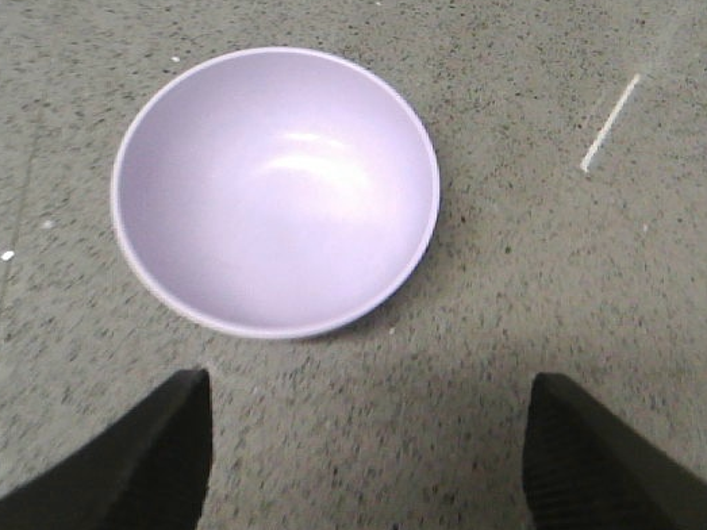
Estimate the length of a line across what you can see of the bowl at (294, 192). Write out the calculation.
Physical size ≈ 13.2 cm
Endpoints: (111, 192), (438, 192)
Size in pixels = 438 - 111 = 327 px
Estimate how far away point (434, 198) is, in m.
0.275
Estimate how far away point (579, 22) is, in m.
0.402
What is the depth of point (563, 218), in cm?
34.6
